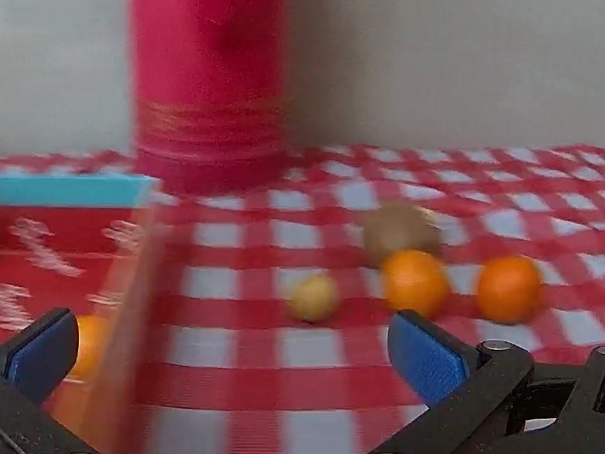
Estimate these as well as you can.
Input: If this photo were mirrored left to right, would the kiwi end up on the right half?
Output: No.
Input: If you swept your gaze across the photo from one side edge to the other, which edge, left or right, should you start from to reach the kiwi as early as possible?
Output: Right.
